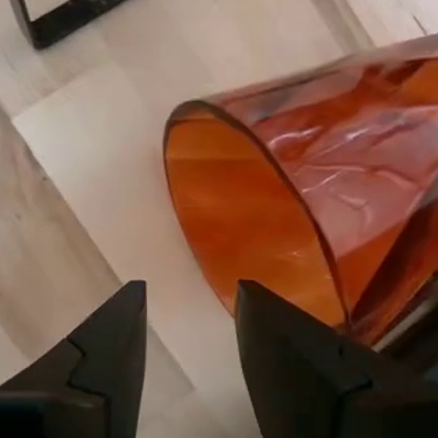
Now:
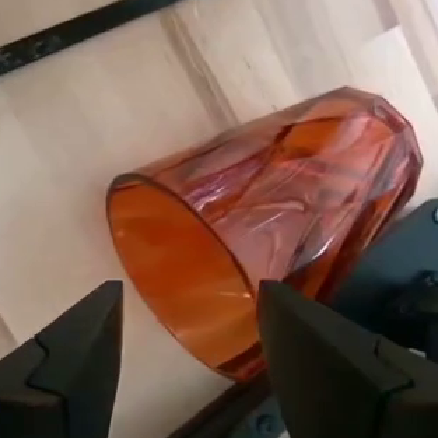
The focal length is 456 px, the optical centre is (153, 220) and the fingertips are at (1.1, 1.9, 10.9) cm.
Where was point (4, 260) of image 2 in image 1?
[118, 221]
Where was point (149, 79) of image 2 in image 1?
[261, 1]
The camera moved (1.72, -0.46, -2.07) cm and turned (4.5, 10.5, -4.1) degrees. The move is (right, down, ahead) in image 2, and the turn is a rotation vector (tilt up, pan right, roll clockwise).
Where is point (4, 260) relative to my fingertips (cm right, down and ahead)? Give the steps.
Match in image 1: (118, 221)
Lens distortion: small
Without the rotation = (118, 221) rotated by (-4.5, -10.5, 4.1) degrees = (30, 252)
Shift in x = 30 - 4 = 26 px
Pixels from centre = 30 - 153 = -123 px
Depth = (focal length * move right - pixels from centre * move ahead) / shift = (456 * 1.72 - (-123) * (-2.07)) / 26 = (784.32 - 254.61) / 26 = 529.71 / 26 = 20.4 cm
Right of the camera = (x - centre x) * depth / focal length = (4 - 153) * 20.4 / 456 = -6.7 cm
Down from the camera = (y - centre y) * depth / focal length = (260 - 220) * 20.4 / 456 = 1.8 cm
Offset = (right, down, depth) - fingertips = (-6.7, 1.8, 20.4) - (1.1, 1.9, 10.9) = (-7.8, -0.1, 9.5) cm
Is that point where the fingertips would close? no
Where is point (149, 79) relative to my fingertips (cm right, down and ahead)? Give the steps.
Match in image 1: (261, 1)
Lens distortion: small
Without the rotation = (261, 1) rotated by (-4.5, -10.5, 4.1) degrees = (187, 54)
Shift in x = 187 - 149 = 38 px
Pixels from centre = 187 - 153 = 34 px
Depth = (focal length * move right - pixels from centre * move ahead) / shift = (456 * 1.72 - 34 * (-2.07)) / 38 = (784.32 - (-70.38)) / 38 = 854.7 / 38 = 22.5 cm
Right of the camera = (x - centre x) * depth / focal length = (149 - 153) * 22.5 / 456 = -0.2 cm
Down from the camera = (y - centre y) * depth / focal length = (79 - 220) * 22.5 / 456 = -7.0 cm
Offset = (right, down, depth) - fingertips = (-0.2, -7.0, 22.5) - (1.1, 1.9, 10.9) = (-1.3, -8.9, 11.6) cm
Is that point where the fingertips would close? no
